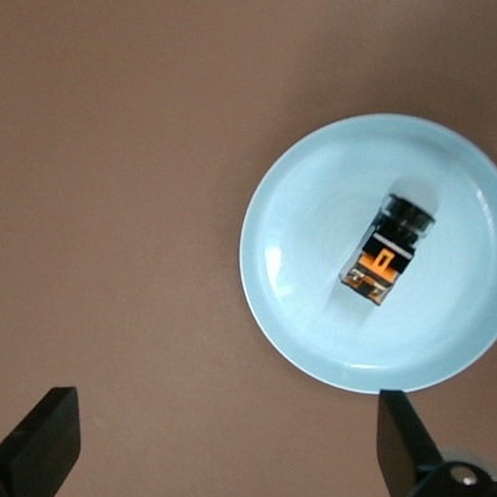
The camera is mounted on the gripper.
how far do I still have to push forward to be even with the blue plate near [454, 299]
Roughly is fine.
0.18 m in the pointing direction.
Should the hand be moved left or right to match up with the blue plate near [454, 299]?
Should be right.
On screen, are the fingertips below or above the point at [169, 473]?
In the image, the fingertips are above the point at [169, 473].
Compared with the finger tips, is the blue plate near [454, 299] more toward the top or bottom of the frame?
The blue plate near [454, 299] is closer to the top edge than the finger tips.
